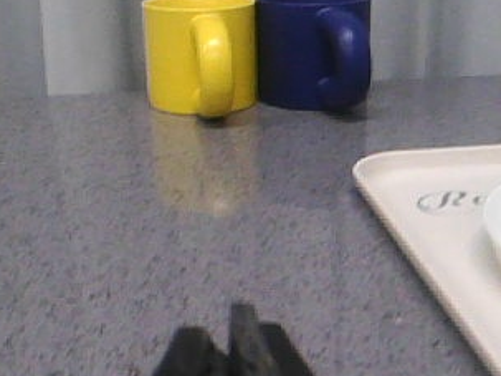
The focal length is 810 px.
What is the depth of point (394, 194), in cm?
44.3
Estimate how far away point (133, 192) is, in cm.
46.2
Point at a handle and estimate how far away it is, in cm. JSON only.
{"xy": [343, 90], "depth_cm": 57.9}
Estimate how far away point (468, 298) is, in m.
0.330
